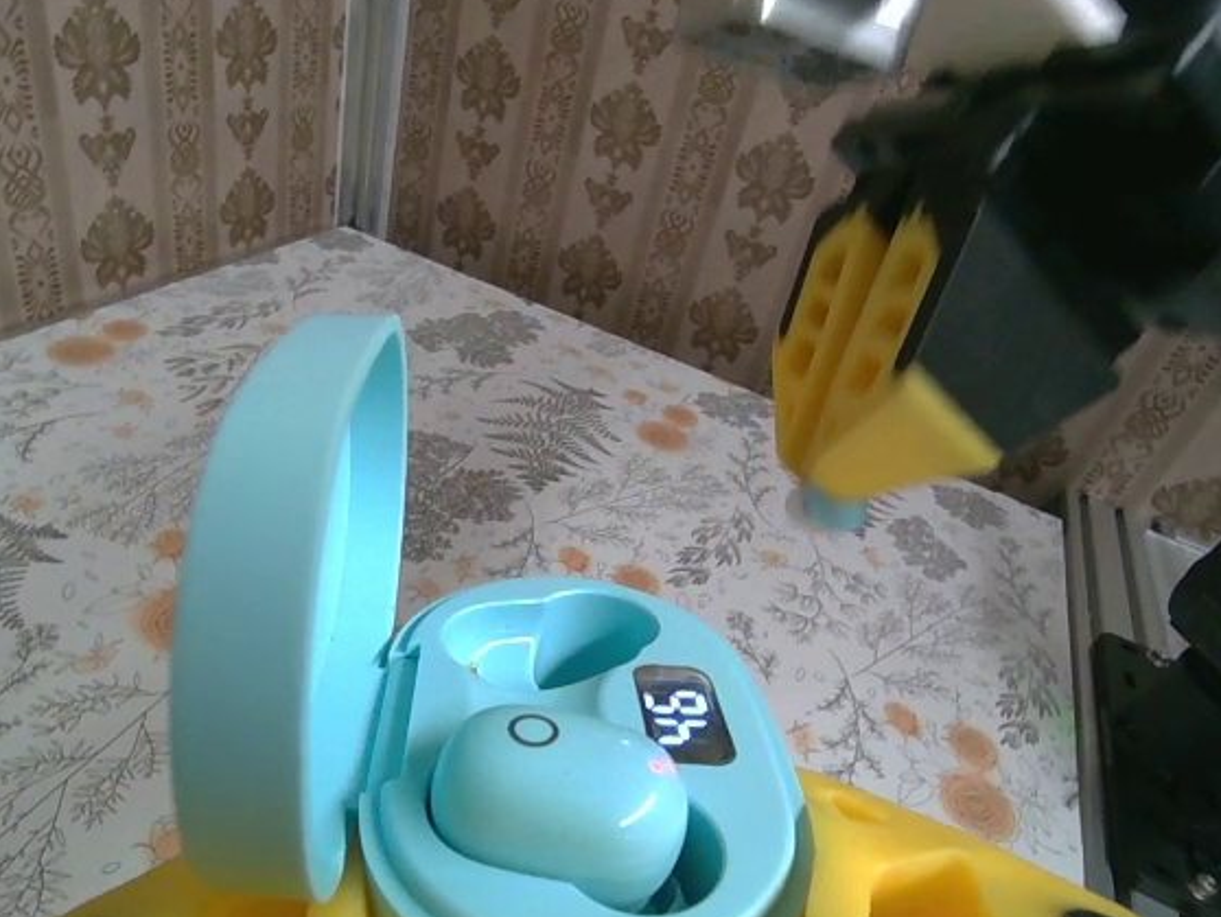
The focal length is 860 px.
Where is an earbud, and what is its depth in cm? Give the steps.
Pixel: (561, 795)
Endpoints: (441, 758), (684, 839)
Span in pixels = √((684 - 441)² + (839 - 758)²) = 256 px
Physical span ≈ 2.0 cm
Depth = focal length · physical span / span in pixels = 860 · 2.0 / 256 = 6.7 cm
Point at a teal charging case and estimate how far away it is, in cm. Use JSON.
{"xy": [287, 511], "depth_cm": 5.2}
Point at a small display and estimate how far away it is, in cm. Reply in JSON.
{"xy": [681, 712], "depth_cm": 8.4}
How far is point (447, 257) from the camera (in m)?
0.893
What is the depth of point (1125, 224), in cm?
17.4
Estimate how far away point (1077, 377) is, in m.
0.189
